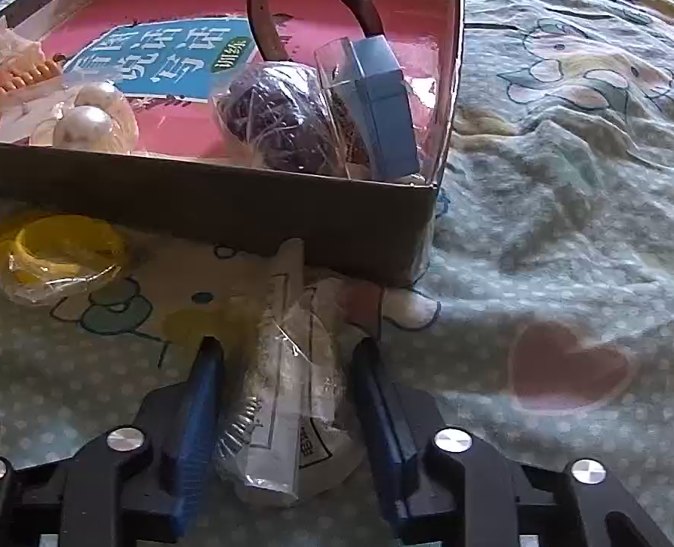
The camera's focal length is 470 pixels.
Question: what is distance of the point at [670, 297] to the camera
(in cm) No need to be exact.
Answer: 12cm.

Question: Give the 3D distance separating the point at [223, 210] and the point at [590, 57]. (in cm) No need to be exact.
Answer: My estimate is 19cm.

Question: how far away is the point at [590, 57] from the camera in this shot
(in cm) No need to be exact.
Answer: It's 19cm away.

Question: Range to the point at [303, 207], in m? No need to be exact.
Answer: 0.12m, roughly.

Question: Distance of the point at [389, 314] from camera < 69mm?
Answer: no

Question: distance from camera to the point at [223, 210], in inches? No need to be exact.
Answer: Close to 5in.

